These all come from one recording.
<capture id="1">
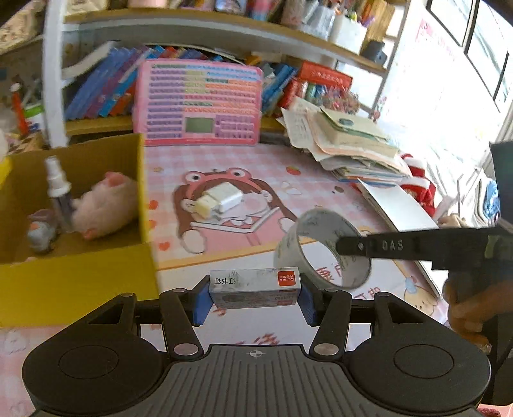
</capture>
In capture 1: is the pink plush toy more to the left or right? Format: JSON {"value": "left"}
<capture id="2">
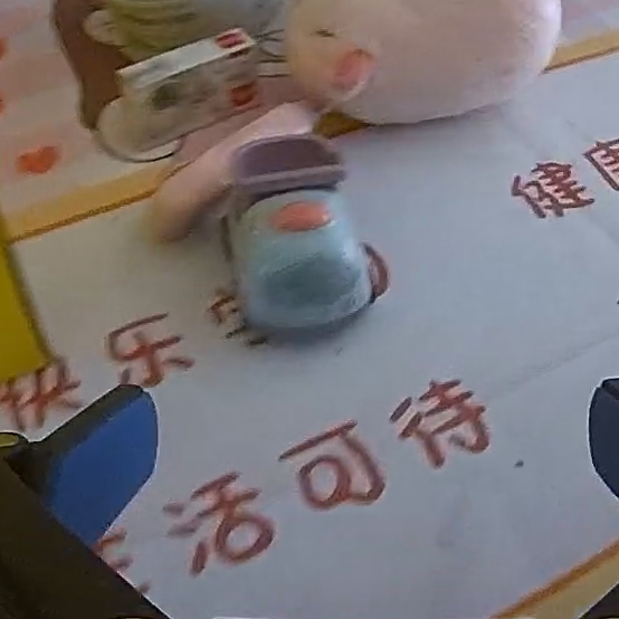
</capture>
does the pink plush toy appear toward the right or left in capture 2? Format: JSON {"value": "right"}
